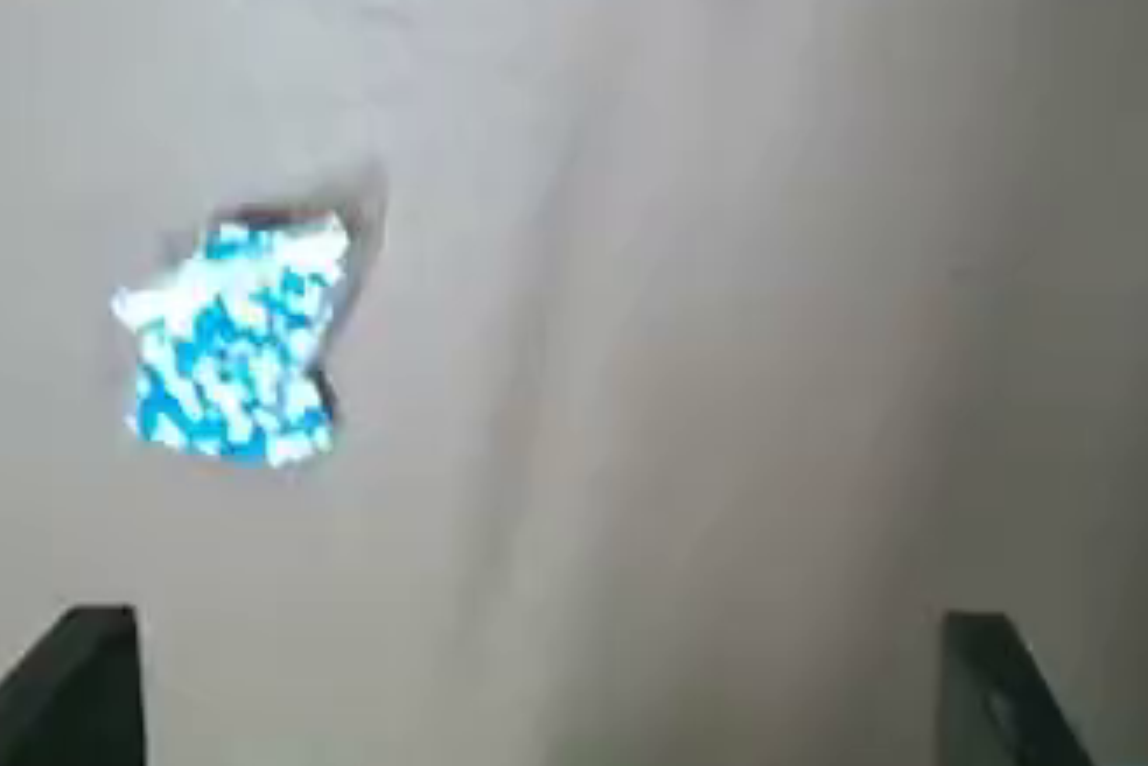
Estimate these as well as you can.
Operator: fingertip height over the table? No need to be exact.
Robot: 360 millimetres.
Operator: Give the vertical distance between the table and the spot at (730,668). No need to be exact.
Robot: 0 millimetres.
